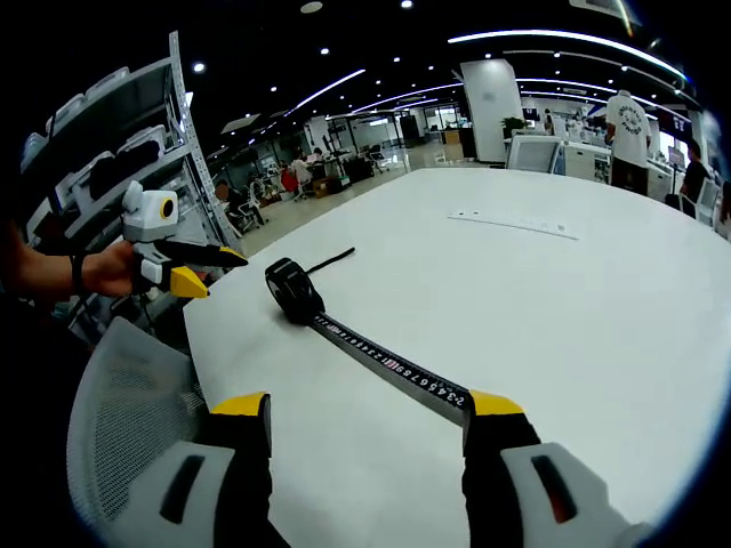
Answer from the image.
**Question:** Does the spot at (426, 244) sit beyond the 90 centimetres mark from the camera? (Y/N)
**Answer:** N

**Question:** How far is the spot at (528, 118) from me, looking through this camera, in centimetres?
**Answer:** approx. 382.7 centimetres

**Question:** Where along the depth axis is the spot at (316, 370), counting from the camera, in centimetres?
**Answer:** approx. 26.2 centimetres

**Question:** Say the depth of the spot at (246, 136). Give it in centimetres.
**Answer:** approx. 484.4 centimetres

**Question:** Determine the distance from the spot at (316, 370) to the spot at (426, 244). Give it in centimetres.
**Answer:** approx. 29.9 centimetres

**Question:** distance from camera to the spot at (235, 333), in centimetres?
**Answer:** approx. 35.7 centimetres

